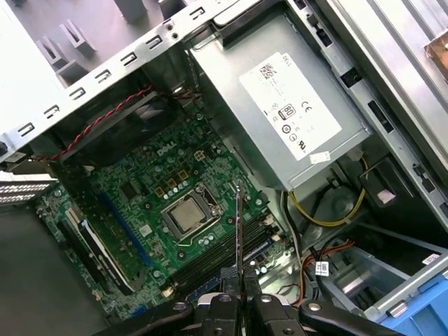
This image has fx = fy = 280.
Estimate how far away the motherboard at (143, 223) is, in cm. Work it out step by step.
Physical span ≈ 24.7 cm
Edge pixels: (68, 253), (251, 182)
Apparent span = sqrt((251 - 68)^2 + (253 - 182)^2) = 196 px
Depth = focal length * physical span / apparent span = 280 * 24.7 / 196 = 35.3 cm
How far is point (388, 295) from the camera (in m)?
0.205
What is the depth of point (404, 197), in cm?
21.2
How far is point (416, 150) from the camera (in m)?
0.200
